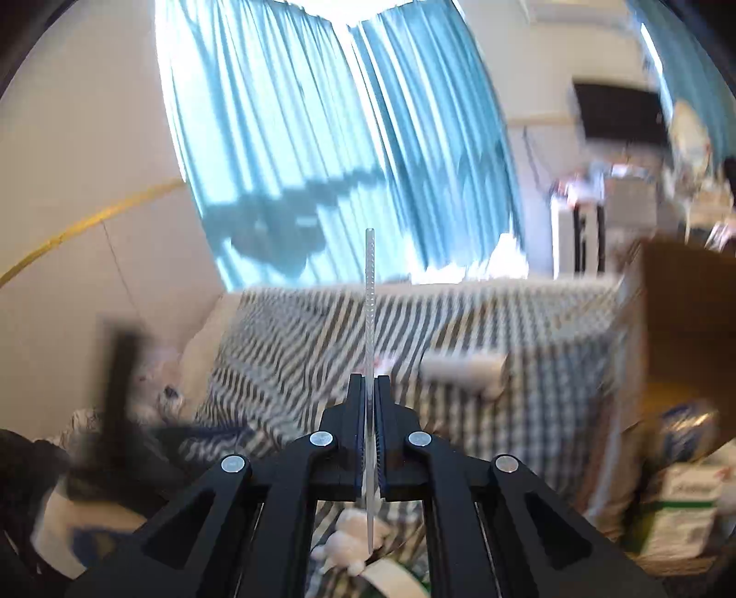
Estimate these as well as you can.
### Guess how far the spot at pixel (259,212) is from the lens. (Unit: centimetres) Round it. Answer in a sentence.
The spot at pixel (259,212) sits about 108 centimeters away.

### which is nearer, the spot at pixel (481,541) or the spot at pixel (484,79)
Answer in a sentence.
That would be the spot at pixel (481,541).

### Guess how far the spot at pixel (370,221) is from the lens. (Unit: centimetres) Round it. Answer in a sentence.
The camera is 186 centimeters from the spot at pixel (370,221).

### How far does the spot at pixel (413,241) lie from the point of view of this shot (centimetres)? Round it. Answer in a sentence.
Its depth is about 225 centimeters.

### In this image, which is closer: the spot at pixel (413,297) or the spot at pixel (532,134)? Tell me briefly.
The spot at pixel (413,297), it seems.

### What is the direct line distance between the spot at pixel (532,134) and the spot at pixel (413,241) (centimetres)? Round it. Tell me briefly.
About 128 centimeters, straight-line.

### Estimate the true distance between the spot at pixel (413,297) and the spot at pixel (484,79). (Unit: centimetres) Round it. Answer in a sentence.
I get 187 centimeters.

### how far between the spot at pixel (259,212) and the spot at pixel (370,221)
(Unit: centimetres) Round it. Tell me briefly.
Close to 94 centimeters.

